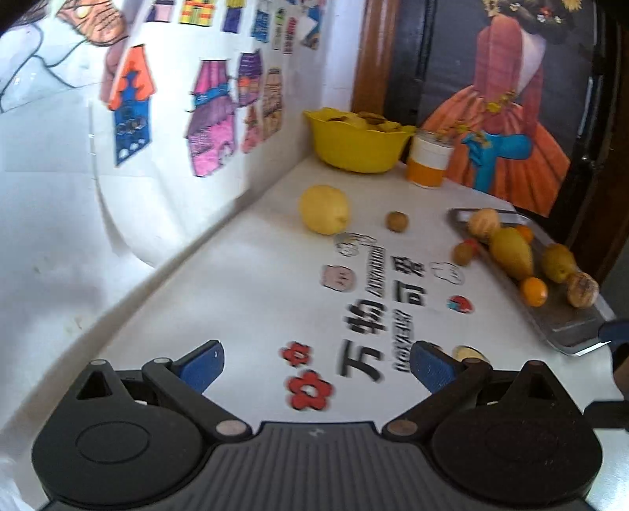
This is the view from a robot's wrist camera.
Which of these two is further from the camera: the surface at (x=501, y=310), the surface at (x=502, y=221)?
The surface at (x=502, y=221).
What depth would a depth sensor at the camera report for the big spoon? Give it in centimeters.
I'd need a view that shows the big spoon, and this one doesn't.
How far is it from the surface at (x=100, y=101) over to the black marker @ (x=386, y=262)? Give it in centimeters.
I don't see any black marker in this image.
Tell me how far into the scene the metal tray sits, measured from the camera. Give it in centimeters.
Its depth is about 23.4 cm.
